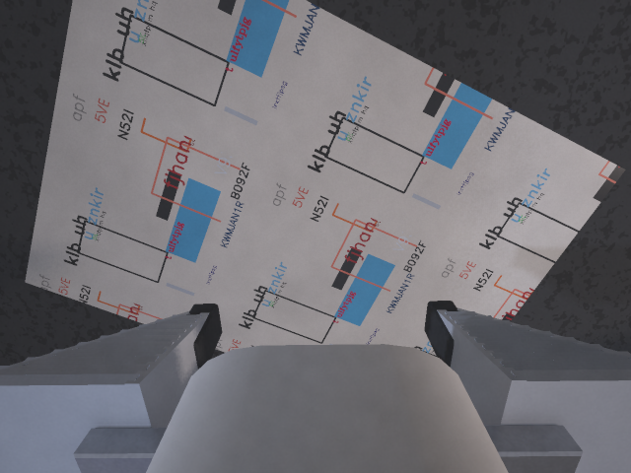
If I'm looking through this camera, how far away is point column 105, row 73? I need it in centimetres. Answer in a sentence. Point column 105, row 73 lies at roughly 17 centimetres from the camera.
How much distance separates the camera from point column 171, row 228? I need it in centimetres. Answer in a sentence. Looking through the camera, point column 171, row 228 is about 20 centimetres away.
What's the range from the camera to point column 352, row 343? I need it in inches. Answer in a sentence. The estimated depth of point column 352, row 343 from the camera is 9 inches.
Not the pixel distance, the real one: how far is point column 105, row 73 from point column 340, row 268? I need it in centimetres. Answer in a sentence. The 3D distance between point column 105, row 73 and point column 340, row 268 comes to 16 centimetres.
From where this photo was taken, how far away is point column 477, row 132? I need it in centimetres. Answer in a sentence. Point column 477, row 132 appears at a camera distance of 18 centimetres.
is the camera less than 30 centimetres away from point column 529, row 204 Yep.
